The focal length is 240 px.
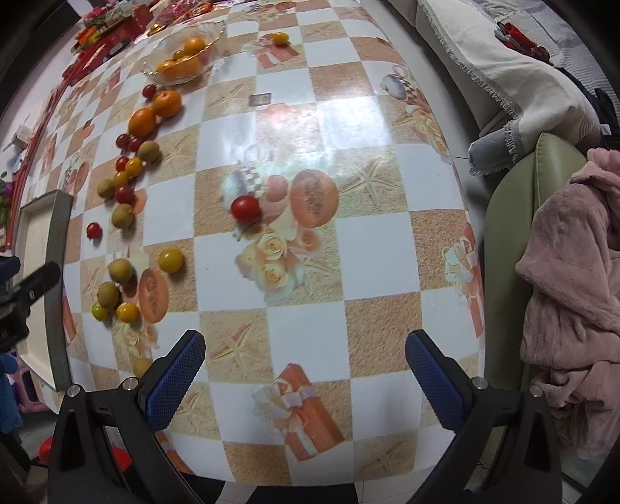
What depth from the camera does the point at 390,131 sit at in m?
0.19

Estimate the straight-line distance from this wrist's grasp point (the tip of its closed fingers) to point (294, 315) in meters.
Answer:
0.06

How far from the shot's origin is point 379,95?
195mm

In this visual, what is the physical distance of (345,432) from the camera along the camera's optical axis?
0.563 ft

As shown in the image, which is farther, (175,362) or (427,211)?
(427,211)

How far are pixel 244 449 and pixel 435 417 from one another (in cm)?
18.4

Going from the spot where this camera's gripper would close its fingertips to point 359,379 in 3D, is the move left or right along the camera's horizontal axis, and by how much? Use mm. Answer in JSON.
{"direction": "right", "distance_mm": 45}

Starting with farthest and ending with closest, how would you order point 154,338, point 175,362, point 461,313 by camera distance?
1. point 154,338
2. point 461,313
3. point 175,362

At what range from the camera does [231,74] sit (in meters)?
0.22

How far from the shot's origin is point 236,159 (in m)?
0.20

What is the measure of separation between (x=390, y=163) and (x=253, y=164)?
0.405 feet

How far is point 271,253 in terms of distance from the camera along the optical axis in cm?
19.4

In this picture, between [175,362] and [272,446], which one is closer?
[175,362]

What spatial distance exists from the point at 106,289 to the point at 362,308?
24.5cm

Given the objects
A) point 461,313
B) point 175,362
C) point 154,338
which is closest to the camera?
point 175,362

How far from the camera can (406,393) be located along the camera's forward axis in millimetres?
171

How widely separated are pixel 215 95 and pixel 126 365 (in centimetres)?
32.3

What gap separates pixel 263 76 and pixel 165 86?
0.502 ft

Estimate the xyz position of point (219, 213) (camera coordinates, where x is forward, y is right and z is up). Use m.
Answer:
(0.199, -0.075, 0.045)

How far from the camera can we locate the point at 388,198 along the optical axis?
0.19 meters

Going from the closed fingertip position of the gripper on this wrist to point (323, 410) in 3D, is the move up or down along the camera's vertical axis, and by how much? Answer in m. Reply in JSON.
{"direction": "down", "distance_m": 0.088}

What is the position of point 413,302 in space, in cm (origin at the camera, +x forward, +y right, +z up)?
(17.7, 8.8, -3.0)

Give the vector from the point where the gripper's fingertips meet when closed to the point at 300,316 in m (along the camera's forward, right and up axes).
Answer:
(0.058, -0.004, -0.005)

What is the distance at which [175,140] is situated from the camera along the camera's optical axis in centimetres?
21.1

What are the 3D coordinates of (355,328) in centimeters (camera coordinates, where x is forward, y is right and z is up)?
(18.2, 4.0, -5.1)

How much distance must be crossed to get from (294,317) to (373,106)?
217 mm
